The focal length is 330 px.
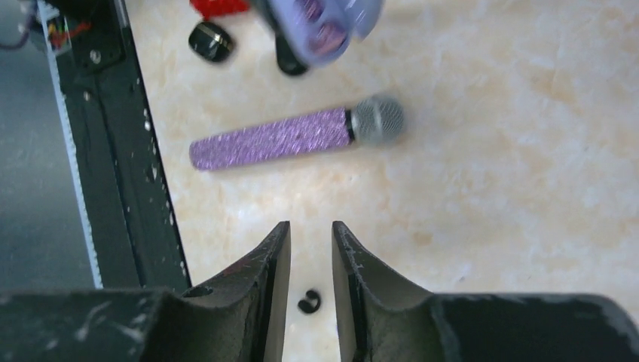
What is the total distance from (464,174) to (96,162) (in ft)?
1.502

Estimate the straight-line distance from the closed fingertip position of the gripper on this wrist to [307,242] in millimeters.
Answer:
229

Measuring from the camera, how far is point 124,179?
421 millimetres

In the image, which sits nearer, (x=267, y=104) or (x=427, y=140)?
(x=427, y=140)

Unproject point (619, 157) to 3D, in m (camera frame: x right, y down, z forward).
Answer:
(0.298, -0.026, 0.319)

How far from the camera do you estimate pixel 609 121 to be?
0.323 meters

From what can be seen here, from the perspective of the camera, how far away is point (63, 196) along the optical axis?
0.434 metres

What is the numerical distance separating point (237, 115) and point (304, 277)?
0.209 metres

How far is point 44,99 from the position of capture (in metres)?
0.451

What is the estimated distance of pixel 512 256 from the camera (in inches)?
13.07

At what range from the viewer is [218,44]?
0.388 m

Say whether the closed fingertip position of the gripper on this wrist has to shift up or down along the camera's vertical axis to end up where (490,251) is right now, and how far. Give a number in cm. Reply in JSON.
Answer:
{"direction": "down", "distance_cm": 5.0}

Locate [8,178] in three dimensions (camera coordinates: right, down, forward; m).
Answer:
(-0.438, -0.007, 0.453)

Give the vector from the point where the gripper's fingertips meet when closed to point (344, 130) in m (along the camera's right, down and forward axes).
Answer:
(0.029, -0.074, 0.181)

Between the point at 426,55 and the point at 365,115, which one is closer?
the point at 365,115

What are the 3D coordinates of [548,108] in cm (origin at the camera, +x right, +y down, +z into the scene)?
(23.7, -7.8, 33.4)

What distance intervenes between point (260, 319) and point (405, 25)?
0.383 m

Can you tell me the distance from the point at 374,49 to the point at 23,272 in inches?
21.46

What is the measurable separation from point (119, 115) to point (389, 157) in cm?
35.6

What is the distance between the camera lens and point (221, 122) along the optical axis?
403mm

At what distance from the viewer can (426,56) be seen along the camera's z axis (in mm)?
361

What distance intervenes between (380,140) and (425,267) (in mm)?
144

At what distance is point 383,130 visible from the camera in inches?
12.60

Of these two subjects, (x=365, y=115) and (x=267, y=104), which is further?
(x=267, y=104)

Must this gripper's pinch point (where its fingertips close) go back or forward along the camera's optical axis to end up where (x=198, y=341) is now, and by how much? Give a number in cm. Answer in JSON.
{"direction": "back", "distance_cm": 10.9}
